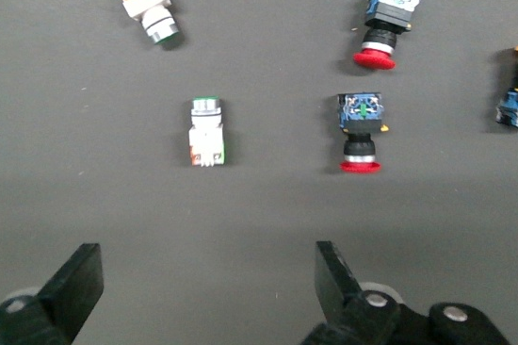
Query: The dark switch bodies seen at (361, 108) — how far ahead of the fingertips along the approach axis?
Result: Approximately 18 cm.
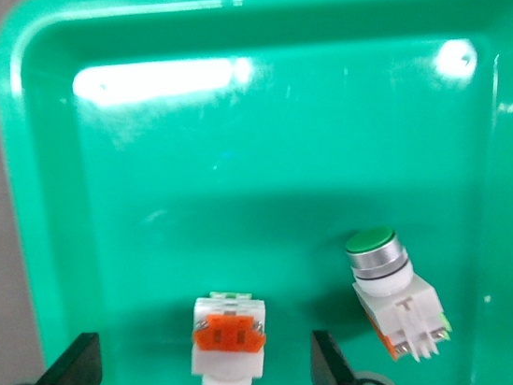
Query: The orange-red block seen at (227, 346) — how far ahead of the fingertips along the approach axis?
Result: Approximately 2 cm.
